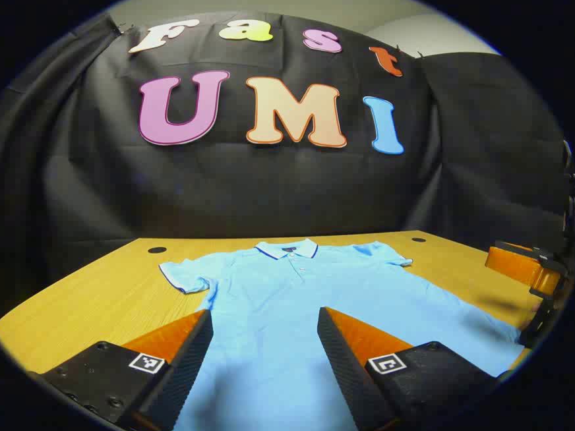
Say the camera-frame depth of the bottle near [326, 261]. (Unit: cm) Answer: bottle not found
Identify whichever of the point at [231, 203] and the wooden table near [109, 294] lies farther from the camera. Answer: the point at [231, 203]
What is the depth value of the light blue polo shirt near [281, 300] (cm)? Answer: 28.1 centimeters
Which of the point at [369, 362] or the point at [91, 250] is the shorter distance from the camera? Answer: the point at [369, 362]
